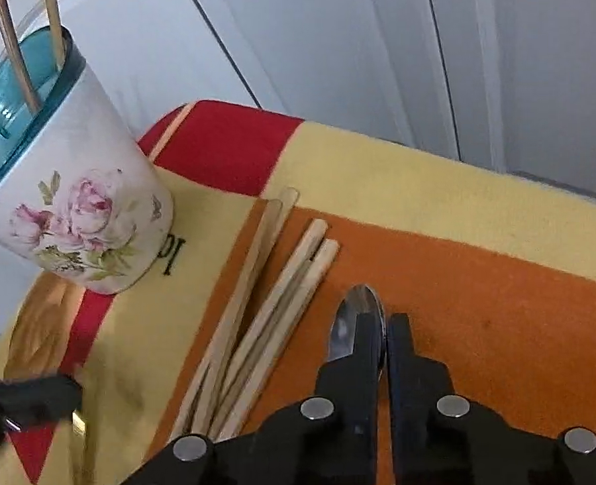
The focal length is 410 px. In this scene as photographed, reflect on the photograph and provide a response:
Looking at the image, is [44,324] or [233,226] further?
[44,324]

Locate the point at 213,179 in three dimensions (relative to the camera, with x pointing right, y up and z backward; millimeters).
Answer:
(-56, 41, -264)

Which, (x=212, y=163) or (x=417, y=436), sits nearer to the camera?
(x=417, y=436)

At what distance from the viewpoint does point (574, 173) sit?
48.1 centimetres

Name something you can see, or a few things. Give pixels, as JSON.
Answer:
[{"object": "metal spoon", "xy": [345, 324]}]

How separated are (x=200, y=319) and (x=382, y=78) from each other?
1.607ft

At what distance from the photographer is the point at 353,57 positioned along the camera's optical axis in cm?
56.7

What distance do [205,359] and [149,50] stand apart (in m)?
0.620

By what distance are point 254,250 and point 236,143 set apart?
10.7 cm

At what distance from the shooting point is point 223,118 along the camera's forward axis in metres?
0.300

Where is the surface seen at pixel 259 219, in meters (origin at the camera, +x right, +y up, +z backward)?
(-0.021, 0.012, -0.227)

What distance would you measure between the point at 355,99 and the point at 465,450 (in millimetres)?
654

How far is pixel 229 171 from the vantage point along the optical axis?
26.2 centimetres

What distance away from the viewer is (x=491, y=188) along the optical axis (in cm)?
17.5

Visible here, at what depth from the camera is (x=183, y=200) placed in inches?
10.53

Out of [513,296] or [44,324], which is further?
[44,324]

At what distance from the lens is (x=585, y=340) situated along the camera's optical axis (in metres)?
0.124

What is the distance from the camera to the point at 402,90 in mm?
565
